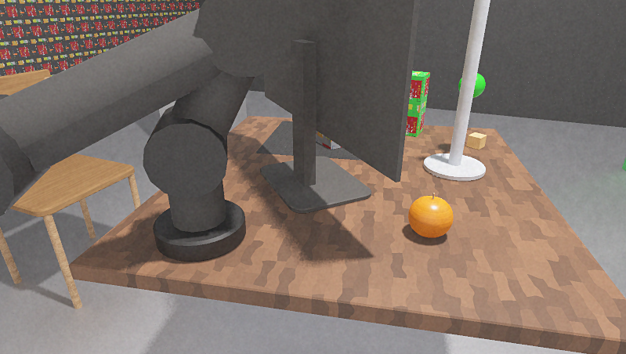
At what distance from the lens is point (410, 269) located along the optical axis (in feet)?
1.792

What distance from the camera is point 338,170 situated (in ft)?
2.739

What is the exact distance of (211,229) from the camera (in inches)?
22.64

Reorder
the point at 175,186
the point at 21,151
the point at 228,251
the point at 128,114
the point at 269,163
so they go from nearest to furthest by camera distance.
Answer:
the point at 21,151 < the point at 128,114 < the point at 175,186 < the point at 228,251 < the point at 269,163

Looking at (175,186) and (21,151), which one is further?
(175,186)

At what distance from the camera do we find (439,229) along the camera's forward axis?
58.7 centimetres

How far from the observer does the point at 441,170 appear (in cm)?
82.5

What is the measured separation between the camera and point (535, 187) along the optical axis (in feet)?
2.568

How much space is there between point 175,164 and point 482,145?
77.6 centimetres

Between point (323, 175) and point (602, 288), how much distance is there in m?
0.491

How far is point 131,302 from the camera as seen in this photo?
156.2cm

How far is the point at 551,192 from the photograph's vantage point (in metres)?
2.459

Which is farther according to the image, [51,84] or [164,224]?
[164,224]

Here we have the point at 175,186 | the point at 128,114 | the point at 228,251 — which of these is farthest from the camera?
the point at 228,251

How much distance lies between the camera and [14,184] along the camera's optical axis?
14.63 inches

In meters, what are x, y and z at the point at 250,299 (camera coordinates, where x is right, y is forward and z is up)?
(-0.085, 0.517, -0.165)

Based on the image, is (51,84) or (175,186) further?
(175,186)

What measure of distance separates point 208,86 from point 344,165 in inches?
17.83

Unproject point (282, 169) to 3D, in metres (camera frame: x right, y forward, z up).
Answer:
(-0.067, 0.838, 0.016)

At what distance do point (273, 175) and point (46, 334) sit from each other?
1237mm

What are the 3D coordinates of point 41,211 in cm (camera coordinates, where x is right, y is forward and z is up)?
(-94.9, 133.1, -12.2)

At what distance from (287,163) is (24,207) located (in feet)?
3.557

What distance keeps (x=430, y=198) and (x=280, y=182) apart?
30.6cm
